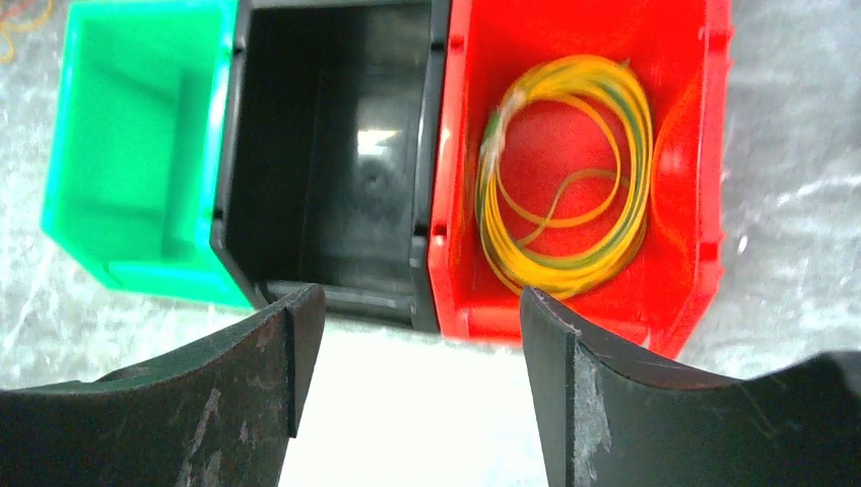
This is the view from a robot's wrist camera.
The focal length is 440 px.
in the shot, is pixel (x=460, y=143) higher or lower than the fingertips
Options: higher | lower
higher
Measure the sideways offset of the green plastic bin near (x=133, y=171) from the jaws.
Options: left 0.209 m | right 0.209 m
left 0.209 m
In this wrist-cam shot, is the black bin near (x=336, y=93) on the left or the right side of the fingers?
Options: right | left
left
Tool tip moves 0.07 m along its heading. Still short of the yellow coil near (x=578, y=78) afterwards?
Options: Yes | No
Yes
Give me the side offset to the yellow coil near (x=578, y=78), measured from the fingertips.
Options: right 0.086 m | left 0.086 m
right 0.086 m
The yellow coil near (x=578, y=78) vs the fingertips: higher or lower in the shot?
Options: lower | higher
higher
